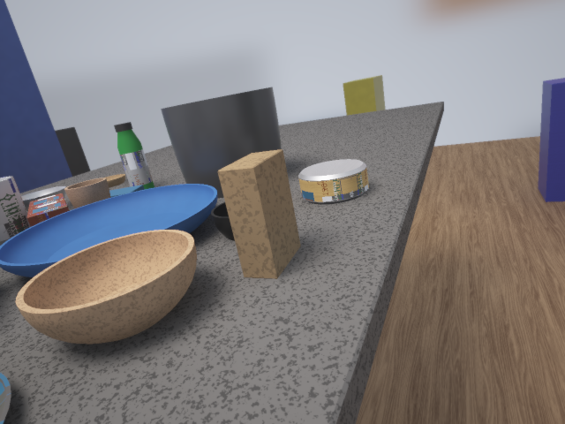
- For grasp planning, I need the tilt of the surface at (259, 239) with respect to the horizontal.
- about 90°
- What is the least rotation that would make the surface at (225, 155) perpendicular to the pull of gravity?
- about 86°
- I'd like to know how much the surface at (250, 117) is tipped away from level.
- about 89°
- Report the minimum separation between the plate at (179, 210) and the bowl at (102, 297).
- about 0.3 inches
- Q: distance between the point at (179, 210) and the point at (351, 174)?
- about 9.6 inches
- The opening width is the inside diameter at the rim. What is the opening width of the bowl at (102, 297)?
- about 4.3 inches
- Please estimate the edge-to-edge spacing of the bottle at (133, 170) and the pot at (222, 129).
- about 4.1 inches
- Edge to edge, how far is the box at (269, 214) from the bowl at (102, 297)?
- about 1.2 inches
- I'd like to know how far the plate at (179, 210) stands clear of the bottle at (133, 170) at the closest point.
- about 5.9 inches
